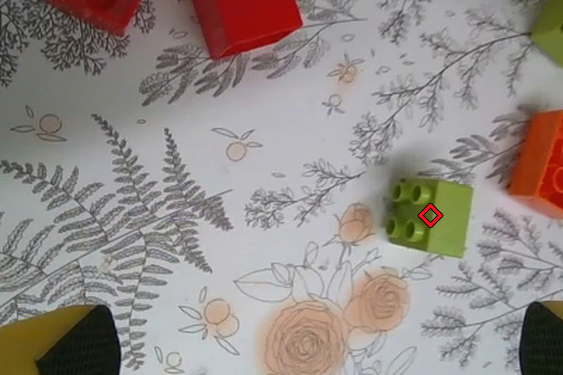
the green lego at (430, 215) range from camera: 23.2 cm
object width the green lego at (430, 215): 3.6 cm
